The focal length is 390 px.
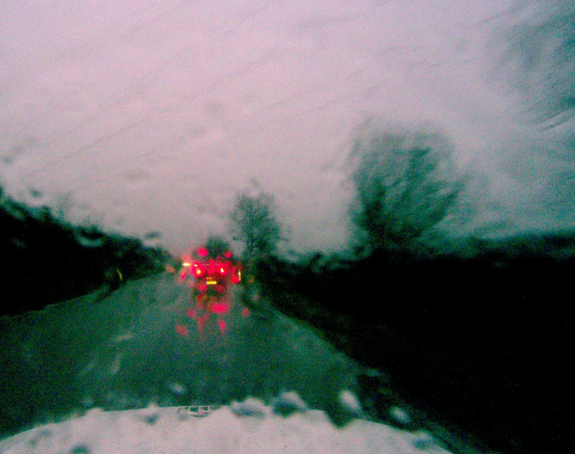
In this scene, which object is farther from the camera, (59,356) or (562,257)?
(562,257)

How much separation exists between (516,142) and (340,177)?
357 inches

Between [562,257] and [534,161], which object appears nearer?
[534,161]

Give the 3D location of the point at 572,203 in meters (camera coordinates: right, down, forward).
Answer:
(6.05, -0.43, 10.21)

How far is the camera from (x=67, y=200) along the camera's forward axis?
2710cm

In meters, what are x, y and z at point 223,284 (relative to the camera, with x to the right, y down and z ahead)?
(-3.17, 2.74, 18.38)

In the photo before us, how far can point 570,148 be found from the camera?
10.4 meters

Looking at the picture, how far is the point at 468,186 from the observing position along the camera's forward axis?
55.2ft

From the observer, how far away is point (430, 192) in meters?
15.1

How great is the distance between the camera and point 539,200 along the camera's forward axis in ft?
34.5

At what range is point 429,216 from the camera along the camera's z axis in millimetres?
15595

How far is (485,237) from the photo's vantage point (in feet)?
44.3

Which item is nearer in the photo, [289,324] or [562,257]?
[289,324]

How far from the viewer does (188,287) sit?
18123 mm

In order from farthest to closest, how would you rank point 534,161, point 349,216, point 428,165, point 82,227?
point 82,227 → point 349,216 → point 428,165 → point 534,161

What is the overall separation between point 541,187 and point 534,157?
2.36 ft

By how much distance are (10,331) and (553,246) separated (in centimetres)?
1277

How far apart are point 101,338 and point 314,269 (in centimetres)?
1706

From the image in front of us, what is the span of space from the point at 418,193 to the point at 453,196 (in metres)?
1.11

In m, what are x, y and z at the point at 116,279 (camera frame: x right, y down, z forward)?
(-12.77, 3.86, 26.62)

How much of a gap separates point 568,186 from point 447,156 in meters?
7.19

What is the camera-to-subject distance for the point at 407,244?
52.4 ft

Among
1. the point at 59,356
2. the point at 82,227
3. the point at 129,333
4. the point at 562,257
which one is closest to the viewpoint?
the point at 59,356
